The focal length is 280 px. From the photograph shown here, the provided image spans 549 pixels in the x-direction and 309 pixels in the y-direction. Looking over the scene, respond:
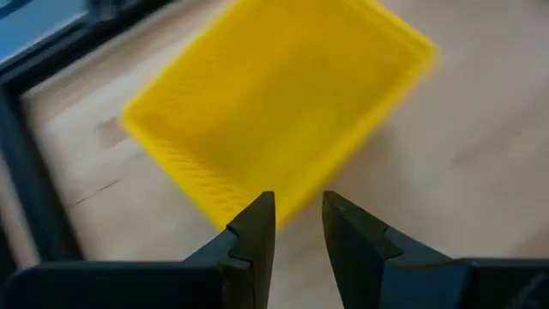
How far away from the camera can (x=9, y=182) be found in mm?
238

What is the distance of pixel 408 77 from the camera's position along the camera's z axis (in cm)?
15.5

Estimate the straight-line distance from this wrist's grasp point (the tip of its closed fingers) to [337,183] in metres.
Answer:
0.11

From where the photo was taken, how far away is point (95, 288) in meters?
0.04

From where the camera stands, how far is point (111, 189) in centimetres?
23.0

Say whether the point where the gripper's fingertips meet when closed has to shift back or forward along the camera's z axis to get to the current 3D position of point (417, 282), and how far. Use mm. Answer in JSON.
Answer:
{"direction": "back", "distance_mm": 62}

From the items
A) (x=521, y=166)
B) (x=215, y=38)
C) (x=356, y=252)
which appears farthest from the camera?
(x=521, y=166)

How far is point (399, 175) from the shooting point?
20.7 centimetres

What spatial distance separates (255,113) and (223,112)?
25 millimetres

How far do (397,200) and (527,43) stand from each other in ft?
0.52

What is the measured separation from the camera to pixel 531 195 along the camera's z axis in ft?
0.64

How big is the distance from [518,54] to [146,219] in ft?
1.05

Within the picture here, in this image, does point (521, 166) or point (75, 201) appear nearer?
point (521, 166)

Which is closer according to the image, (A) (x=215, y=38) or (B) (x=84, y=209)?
(A) (x=215, y=38)

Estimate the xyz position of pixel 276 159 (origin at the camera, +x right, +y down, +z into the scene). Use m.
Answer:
(0.000, 0.002, 0.216)

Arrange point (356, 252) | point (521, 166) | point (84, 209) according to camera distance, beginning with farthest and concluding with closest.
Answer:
point (84, 209) → point (521, 166) → point (356, 252)

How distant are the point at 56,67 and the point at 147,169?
5.26 inches

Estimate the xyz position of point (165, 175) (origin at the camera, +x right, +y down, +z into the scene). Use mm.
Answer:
(-91, 15, 227)

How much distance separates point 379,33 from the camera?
0.17 meters

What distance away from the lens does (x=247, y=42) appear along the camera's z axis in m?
0.20

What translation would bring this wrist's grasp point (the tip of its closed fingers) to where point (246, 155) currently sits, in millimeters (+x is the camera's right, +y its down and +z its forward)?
(-34, -20, 109)

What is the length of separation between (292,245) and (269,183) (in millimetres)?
50

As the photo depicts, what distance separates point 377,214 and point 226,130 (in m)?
0.13

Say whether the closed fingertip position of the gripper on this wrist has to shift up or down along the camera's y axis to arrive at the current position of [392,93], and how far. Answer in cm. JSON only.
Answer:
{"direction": "up", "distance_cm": 5.5}

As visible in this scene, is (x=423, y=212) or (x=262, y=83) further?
(x=262, y=83)

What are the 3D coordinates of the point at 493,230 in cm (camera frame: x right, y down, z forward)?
(15.3, 5.2, 19.4)

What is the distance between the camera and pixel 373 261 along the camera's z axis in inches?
2.51
